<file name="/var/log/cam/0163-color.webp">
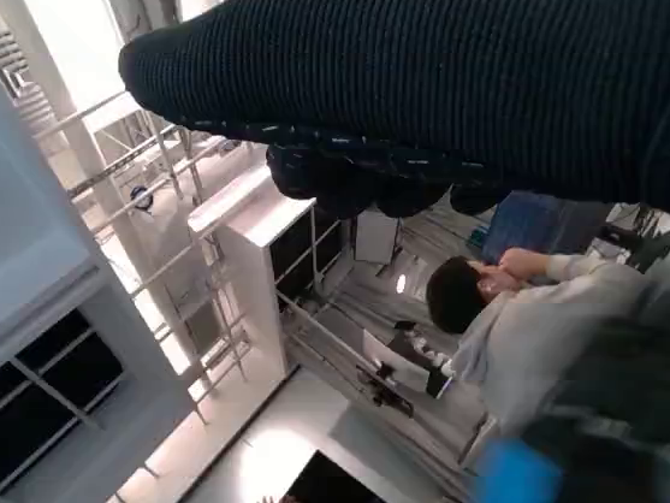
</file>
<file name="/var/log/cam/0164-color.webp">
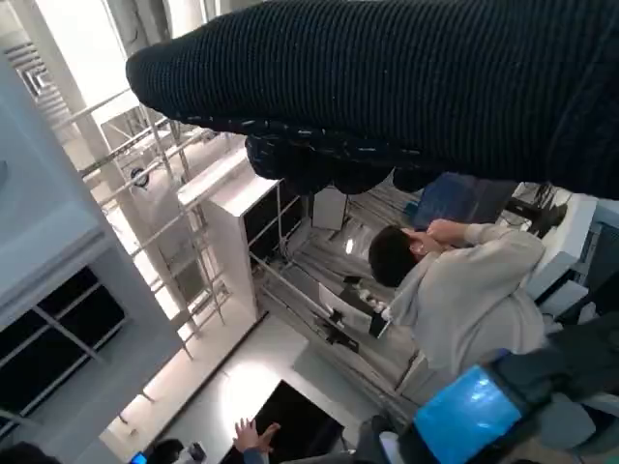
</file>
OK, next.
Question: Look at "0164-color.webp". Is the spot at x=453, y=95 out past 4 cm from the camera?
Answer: Yes

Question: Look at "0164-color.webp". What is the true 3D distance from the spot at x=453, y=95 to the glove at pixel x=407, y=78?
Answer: About 0.8 cm

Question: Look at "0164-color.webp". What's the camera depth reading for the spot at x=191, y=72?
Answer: About 7.8 cm

